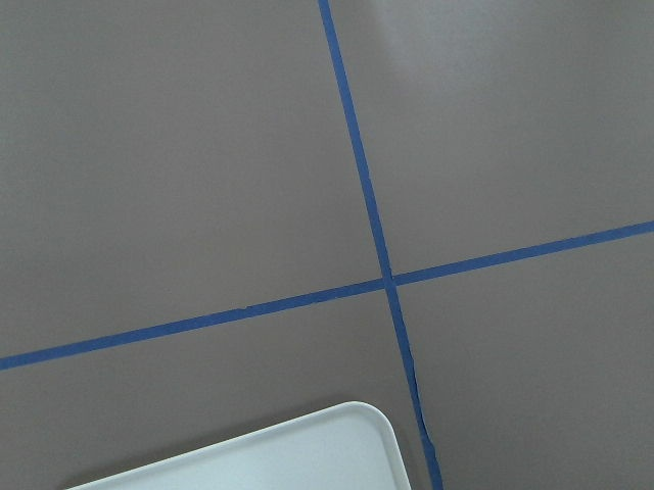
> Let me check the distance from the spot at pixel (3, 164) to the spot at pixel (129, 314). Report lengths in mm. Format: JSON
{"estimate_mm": 185}
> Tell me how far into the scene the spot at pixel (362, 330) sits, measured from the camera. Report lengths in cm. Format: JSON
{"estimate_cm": 42.5}
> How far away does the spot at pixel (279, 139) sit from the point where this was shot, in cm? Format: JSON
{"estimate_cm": 45.3}
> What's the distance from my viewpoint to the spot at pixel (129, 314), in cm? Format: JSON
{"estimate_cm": 41.8}
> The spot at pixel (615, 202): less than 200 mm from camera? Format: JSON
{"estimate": false}
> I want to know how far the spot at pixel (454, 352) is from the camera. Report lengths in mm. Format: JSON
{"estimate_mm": 425}
